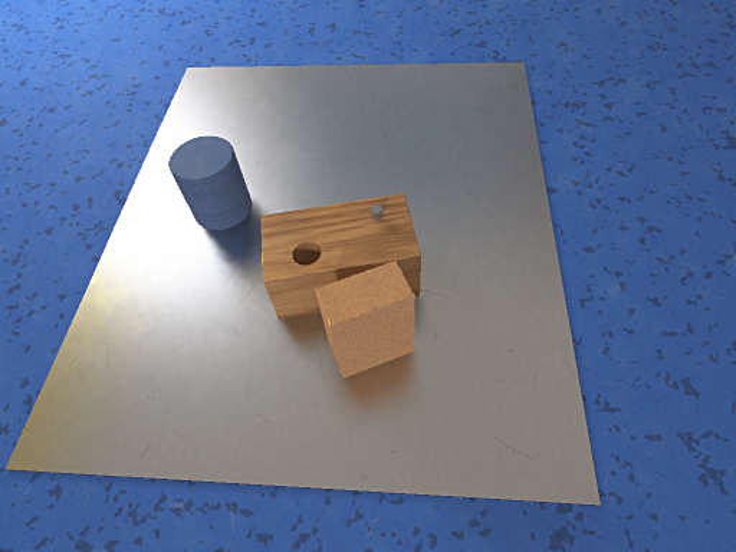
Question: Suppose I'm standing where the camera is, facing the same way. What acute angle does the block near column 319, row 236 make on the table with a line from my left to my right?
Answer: 9 deg

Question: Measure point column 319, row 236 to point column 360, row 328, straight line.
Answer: 86 mm

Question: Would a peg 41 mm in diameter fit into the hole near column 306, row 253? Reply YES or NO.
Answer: NO

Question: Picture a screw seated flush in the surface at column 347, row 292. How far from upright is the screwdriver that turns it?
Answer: 0 deg

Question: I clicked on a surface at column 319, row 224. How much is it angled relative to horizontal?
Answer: 0 deg

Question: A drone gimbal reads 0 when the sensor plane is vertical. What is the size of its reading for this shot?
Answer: 55 deg

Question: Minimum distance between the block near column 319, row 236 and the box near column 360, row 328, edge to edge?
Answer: 17 mm

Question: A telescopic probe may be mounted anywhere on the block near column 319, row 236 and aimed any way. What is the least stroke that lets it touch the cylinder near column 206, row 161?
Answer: 49 mm

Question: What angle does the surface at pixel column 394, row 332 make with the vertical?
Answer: 0 deg

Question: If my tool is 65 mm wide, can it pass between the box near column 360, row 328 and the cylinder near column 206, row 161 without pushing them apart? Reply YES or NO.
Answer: YES

